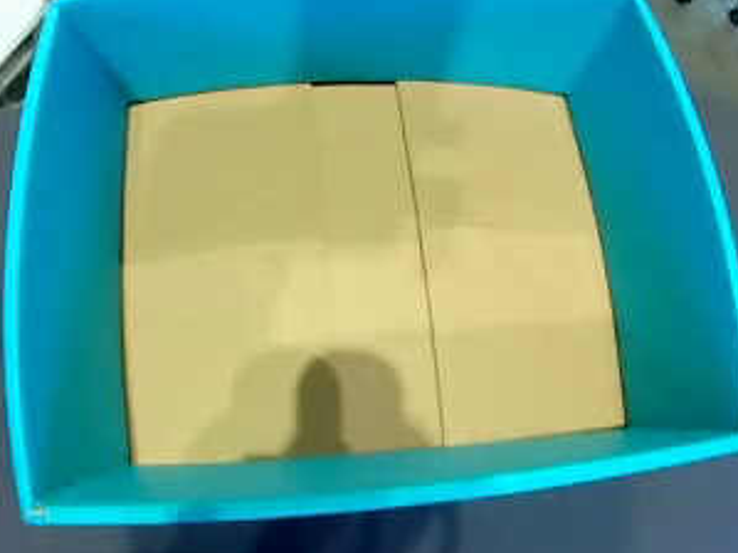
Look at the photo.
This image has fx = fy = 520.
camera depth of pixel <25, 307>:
205 mm
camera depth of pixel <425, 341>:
349 mm
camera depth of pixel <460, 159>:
387 mm
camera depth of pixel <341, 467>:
270 mm
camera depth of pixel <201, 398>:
325 mm
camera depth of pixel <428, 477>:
215 mm
